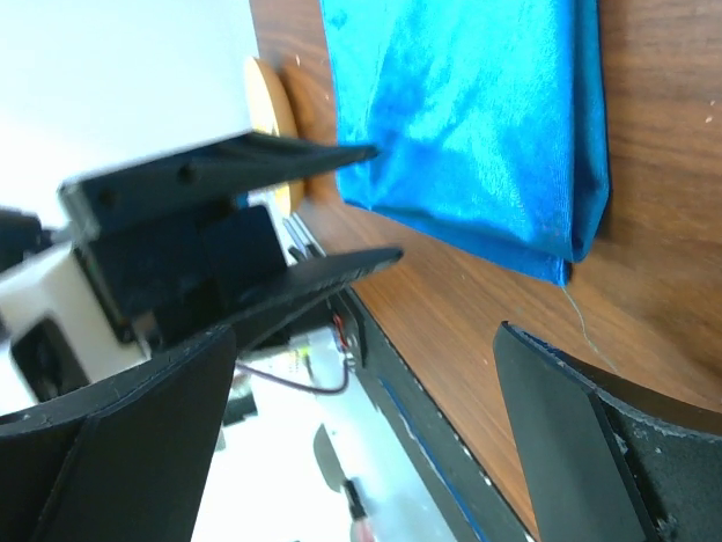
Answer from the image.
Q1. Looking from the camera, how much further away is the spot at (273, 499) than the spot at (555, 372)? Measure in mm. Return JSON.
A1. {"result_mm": 1904}

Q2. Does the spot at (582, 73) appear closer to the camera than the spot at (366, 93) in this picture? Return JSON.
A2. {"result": true}

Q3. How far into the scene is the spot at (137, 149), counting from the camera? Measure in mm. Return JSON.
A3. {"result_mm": 661}

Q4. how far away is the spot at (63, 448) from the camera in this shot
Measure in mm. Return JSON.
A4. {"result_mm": 66}

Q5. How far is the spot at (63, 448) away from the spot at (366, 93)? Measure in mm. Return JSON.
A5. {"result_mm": 272}

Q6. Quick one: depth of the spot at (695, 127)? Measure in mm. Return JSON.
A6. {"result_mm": 113}

